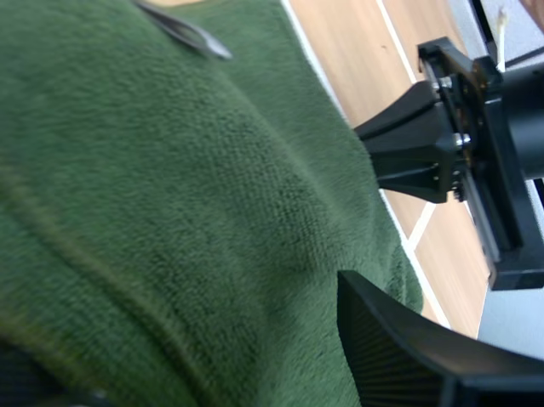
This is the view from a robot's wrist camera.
So how far away from us is the black wedge located at [383, 149] in this picture?
about 0.168 metres
Check if the spot at pixel [115, 250] is closer to camera than the small grey tag located at [183, 32]. Yes or no?
yes
Is the spot at pixel [399, 375] less than 0.1 metres out from the lens? Yes or no?
yes
